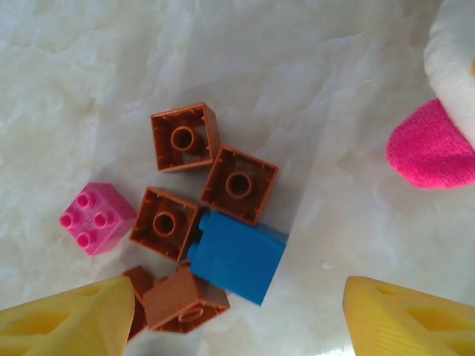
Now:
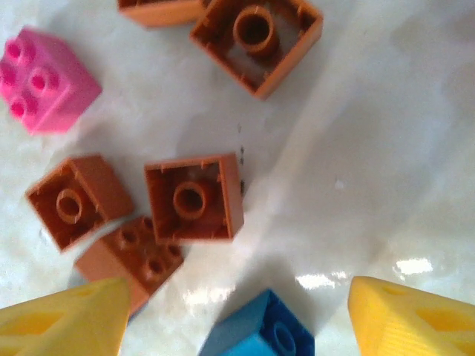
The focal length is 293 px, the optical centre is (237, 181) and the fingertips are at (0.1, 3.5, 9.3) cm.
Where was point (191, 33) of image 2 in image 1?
[201, 198]
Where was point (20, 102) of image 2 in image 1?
[85, 235]
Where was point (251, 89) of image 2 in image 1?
[249, 220]
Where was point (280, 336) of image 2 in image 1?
out of view
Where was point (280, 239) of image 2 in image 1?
[289, 318]
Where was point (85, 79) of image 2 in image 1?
[129, 212]
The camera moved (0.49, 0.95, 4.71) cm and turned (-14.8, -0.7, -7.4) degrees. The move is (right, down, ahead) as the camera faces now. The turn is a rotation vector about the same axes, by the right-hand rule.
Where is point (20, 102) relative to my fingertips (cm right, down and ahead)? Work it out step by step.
In image 1: (85, 235)
Lens distortion: small
With the camera's turn undone = (85, 235) rotated by (14.8, 0.7, 7.4) degrees = (90, 139)
Shift in x = 90 - 20 = 70 px
Pixels from centre = 90 - 237 = -147 px
Depth = (focal length × move right - pixels from centre × move ahead) / shift = (293 × 0.49 - (-147) × 4.71) / 70 = (143.57 - (-692.37)) / 70 = 835.94 / 70 = 11.9 cm
Right of the camera ≈ -9.0 cm
Down from the camera ≈ -3.2 cm
Offset = (right, down, depth) - fingertips = (-9.0, -3.2, 11.9) - (0.1, 3.5, 9.3) = (-9.1, -6.7, 2.6) cm
Between the fingers? no
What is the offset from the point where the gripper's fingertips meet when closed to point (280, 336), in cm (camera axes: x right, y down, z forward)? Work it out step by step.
In image 1: out of view, so can't triangulate
Depth by eye ≈ 12.0 cm
Right of the camera ≈ 1.8 cm
Down from the camera ≈ 6.5 cm
Offset = (right, down, depth) - fingertips = (1.8, 6.5, 12.0) - (0.1, 3.5, 9.3) = (1.7, 3.0, 2.7) cm
Between the fingers? no
